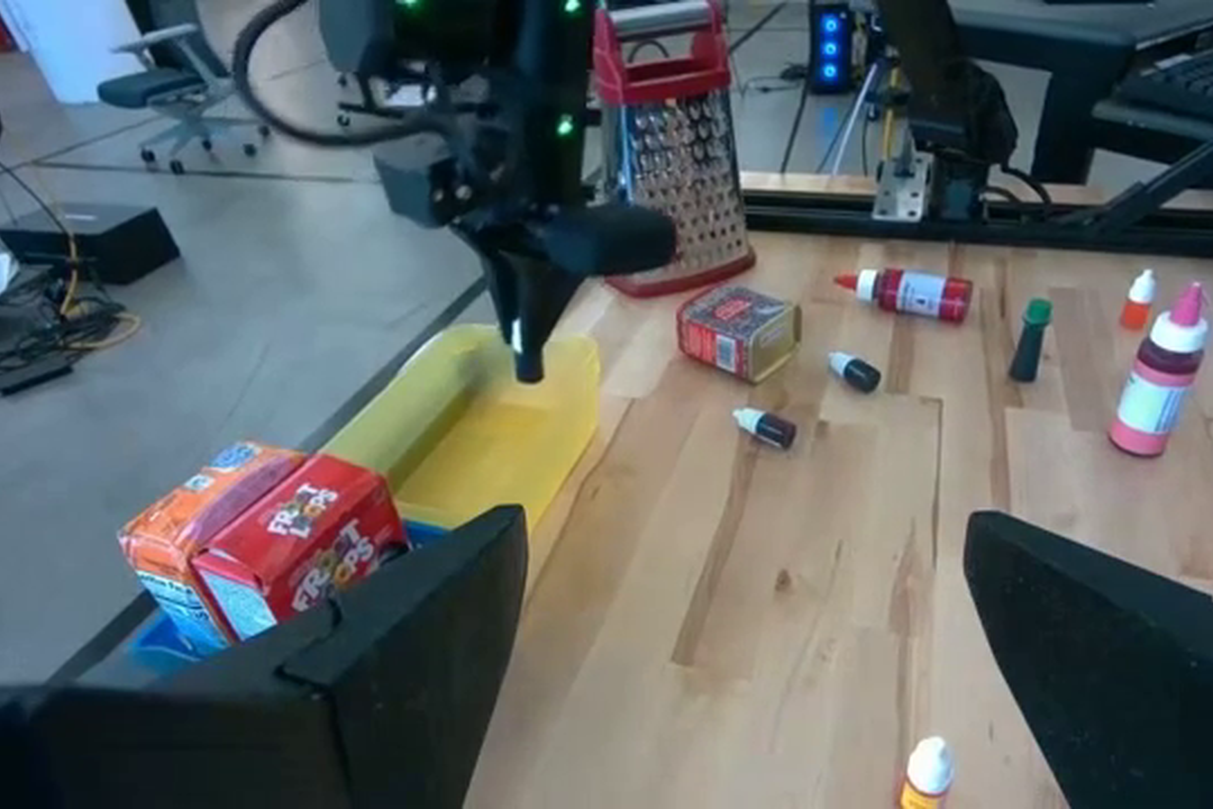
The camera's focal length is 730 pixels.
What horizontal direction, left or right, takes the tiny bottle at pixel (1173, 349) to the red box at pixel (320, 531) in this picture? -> left
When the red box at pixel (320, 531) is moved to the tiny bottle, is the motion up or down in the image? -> up
